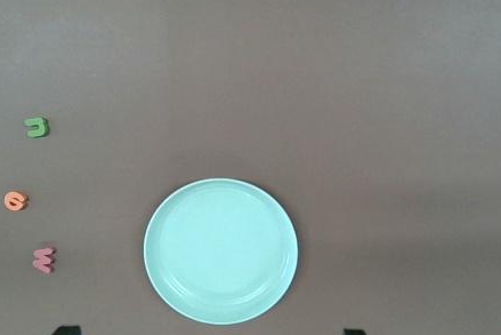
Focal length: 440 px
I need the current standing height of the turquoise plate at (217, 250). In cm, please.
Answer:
2.0
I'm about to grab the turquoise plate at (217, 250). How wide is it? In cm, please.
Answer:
19.7
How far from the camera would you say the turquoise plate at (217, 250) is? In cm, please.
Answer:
58.7
